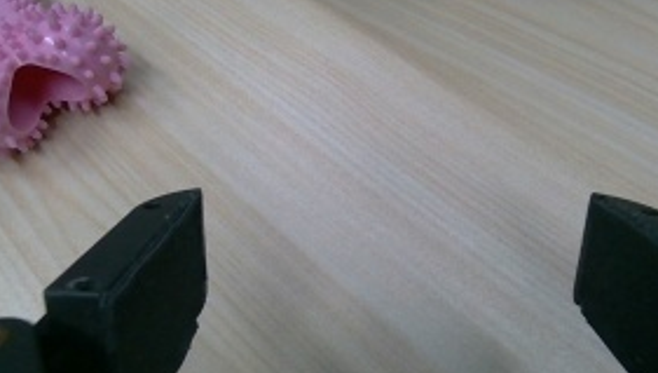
From where the picture was taken, pixel x=113, y=334 is about 6.4 cm away.
Pixel x=19, y=163 lies at roughly 16.5 cm from the camera.
Along the camera's viewing axis, pixel x=441, y=10 is 18.8 cm out.
The scene depth at pixel x=29, y=184 is 16.0 cm.
Pixel x=504, y=151 appears at a camera distance of 15.5 cm.
The scene depth at pixel x=396, y=266 is 13.9 cm.
